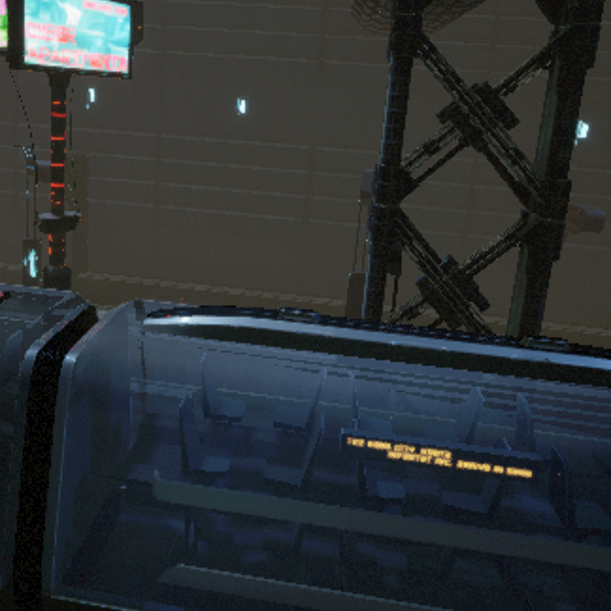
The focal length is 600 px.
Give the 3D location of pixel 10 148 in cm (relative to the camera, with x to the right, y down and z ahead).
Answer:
(-1202, -641, 2270)

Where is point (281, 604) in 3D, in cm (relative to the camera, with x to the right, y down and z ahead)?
(-34, 350, 786)

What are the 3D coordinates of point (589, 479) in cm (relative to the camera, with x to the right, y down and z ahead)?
(349, 208, 843)

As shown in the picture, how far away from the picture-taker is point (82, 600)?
6949 mm

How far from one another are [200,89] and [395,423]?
17.3 meters

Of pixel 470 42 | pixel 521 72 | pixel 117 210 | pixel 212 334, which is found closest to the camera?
pixel 212 334

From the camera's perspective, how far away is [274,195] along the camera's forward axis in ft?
75.6

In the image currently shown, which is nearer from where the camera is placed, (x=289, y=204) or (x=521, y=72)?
(x=521, y=72)

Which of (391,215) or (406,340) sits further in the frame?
(391,215)

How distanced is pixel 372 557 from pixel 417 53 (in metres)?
7.31

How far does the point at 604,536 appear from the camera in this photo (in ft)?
24.3

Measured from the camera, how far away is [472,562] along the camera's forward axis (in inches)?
377

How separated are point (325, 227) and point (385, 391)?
12.4 m

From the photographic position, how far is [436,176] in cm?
2263

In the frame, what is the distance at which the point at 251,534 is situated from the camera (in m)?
9.43

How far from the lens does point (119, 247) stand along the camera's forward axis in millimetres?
24163

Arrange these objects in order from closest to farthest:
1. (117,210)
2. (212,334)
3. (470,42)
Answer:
(212,334) < (470,42) < (117,210)

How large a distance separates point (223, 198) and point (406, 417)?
16.1m

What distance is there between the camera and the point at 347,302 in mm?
19356

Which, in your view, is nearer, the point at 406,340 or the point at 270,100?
the point at 406,340

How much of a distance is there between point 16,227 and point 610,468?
23.0 metres

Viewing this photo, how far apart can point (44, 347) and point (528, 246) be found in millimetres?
7518

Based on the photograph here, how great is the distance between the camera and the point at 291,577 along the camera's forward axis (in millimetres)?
8776
